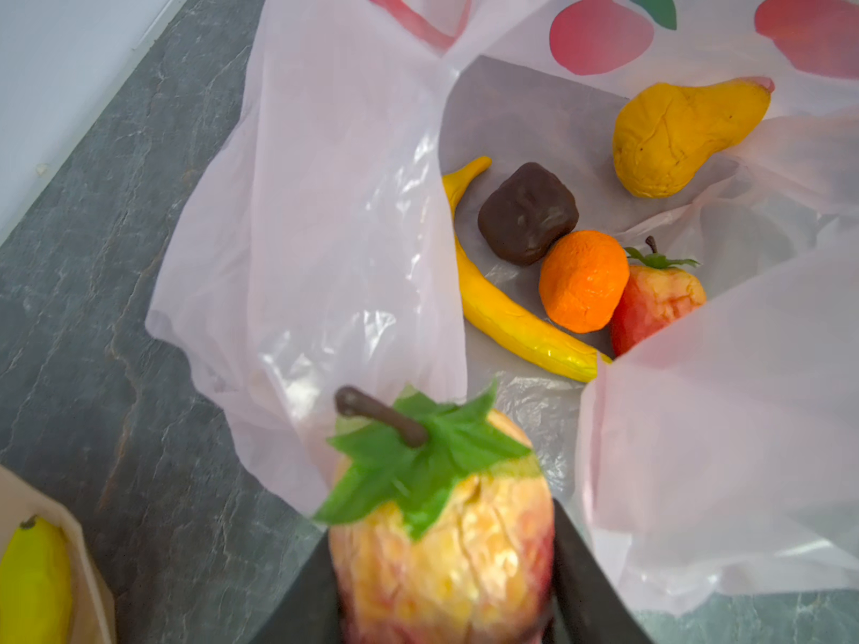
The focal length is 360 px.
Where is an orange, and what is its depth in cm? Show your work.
Pixel: (585, 269)
Edges: (543, 264), (620, 296)
Apparent size = √((620 - 543)² + (296 - 264)²) = 83 px
True size ≈ 4.9 cm
Distance = focal length × true size / apparent size = 360 × 4.9 / 83 = 21.3 cm
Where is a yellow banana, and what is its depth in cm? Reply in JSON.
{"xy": [514, 327], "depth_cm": 22.7}
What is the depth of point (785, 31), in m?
0.18
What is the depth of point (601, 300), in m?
0.21
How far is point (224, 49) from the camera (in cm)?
32.7
